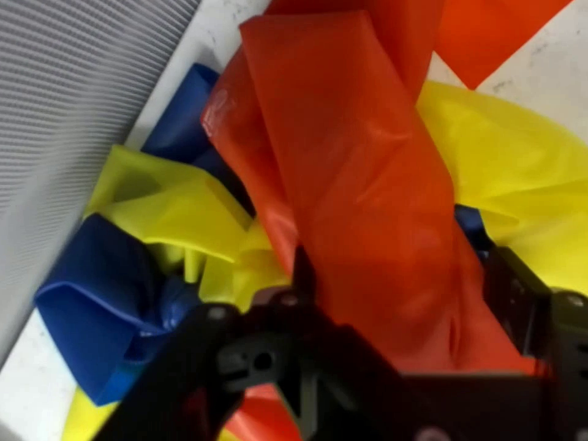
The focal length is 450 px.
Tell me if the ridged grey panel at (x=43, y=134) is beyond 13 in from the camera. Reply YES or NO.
NO
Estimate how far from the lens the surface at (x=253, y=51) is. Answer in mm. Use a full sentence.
The range from the camera to the surface at (x=253, y=51) is 149 mm.
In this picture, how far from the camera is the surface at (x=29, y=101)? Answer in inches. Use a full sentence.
The surface at (x=29, y=101) appears at a camera distance of 5.9 in.
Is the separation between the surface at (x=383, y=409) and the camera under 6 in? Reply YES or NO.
YES
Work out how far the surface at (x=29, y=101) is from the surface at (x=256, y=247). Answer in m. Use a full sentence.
The vector from the surface at (x=29, y=101) to the surface at (x=256, y=247) has a length of 0.089 m.
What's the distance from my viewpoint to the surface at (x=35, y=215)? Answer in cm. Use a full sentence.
Along the camera's viewing axis, the surface at (x=35, y=215) is 20.0 cm out.
